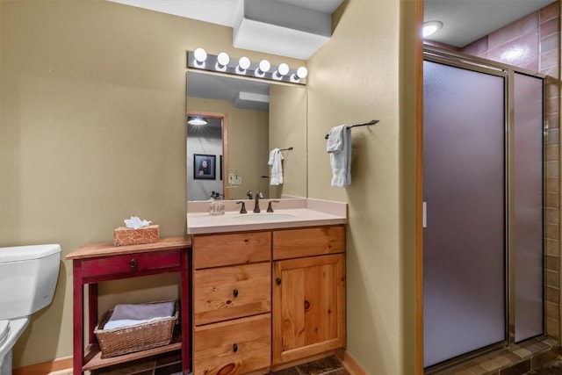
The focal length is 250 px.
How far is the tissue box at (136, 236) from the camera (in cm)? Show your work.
Edges: (113, 236), (159, 233)
Physical span ~ 27.8 cm
Apparent span = sqrt((159 - 113)**2 + (236 - 233)**2) = 46 px
Depth = focal length * physical span / apparent span = 250 * 27.8 / 46 = 151.1 cm
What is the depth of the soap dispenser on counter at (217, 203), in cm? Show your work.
Edges: (217, 192), (216, 215)
Physical span ~ 17.6 cm
Apparent span = sqrt((217 - 216)**2 + (215 - 192)**2) = 23 px
Depth = focal length * physical span / apparent span = 250 * 17.6 / 23 = 191.3 cm
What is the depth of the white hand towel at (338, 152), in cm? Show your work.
Edges: (339, 125), (339, 187)
Physical span ~ 37.0 cm
Apparent span = 187 - 125 = 62 px
Depth = focal length * physical span / apparent span = 250 * 37.0 / 62 = 149.2 cm
